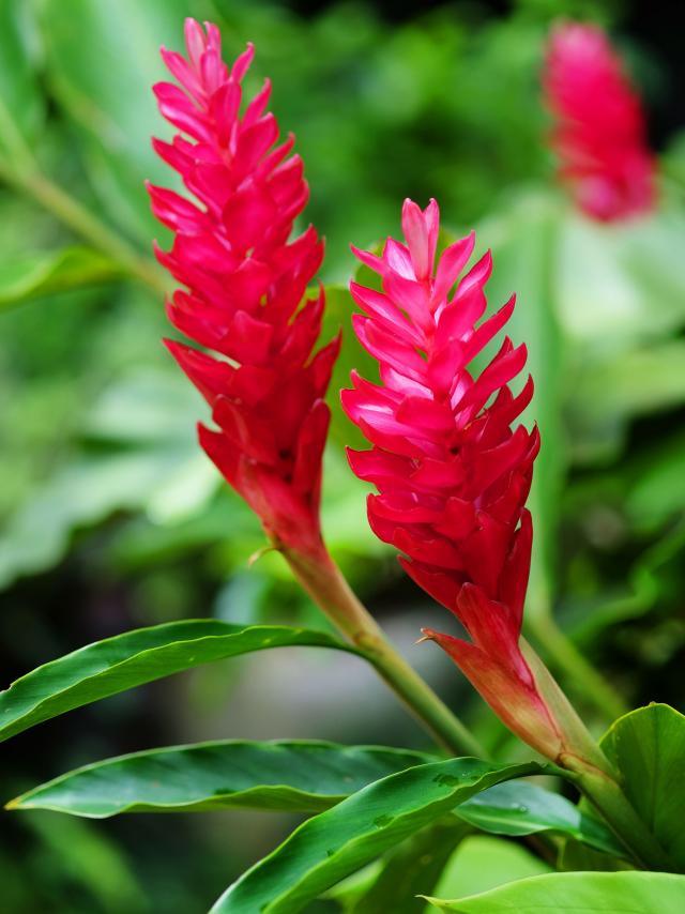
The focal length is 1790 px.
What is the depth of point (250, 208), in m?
0.608
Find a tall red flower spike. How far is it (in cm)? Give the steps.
Position in the image: (453, 457)
Endpoints: (406, 200), (543, 752)
Size in pixels = sqrt((543 - 406)**2 + (752 - 200)**2) = 569 px
Real size ~ 18.4 cm
Distance from the camera = focal length * real size / size in pixels = 1790 * 18.4 / 569 = 57.9 cm
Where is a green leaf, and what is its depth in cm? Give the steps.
Position in the image: (219, 778)
Endpoints: (8, 804), (428, 759)
Size in pixels = sqrt((428 - 8)**2 + (804 - 759)**2) = 422 px
Real size ~ 15.5 cm
Distance from the camera = focal length * real size / size in pixels = 1790 * 15.5 / 422 = 65.7 cm
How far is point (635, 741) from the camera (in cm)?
60.8
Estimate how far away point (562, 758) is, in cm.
60.0
